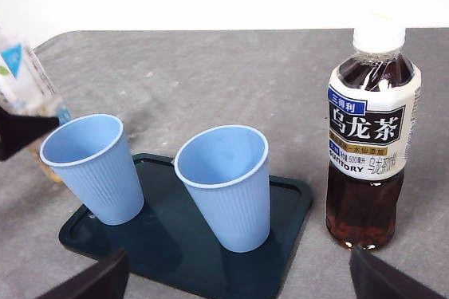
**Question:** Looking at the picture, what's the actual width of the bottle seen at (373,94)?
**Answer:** ~2.2 inches

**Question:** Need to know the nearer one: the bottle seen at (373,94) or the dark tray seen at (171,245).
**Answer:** The bottle

